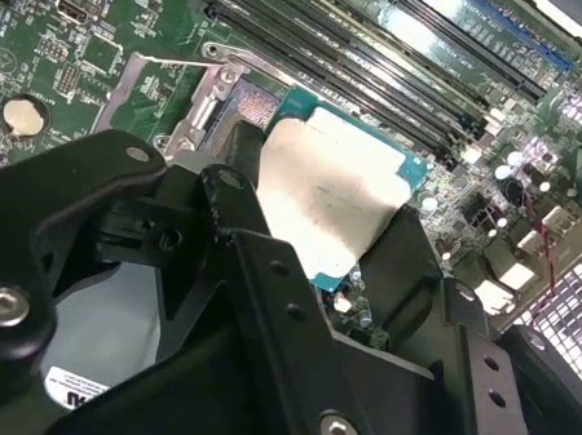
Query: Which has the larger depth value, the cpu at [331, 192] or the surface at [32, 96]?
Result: the surface at [32, 96]
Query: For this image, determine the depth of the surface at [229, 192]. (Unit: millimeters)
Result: 106 mm
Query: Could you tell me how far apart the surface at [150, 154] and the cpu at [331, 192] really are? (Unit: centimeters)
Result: 5.5 cm
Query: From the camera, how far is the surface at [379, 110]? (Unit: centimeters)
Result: 26.1 cm
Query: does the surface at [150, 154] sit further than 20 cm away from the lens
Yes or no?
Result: no
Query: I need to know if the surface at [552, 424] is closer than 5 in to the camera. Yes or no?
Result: yes
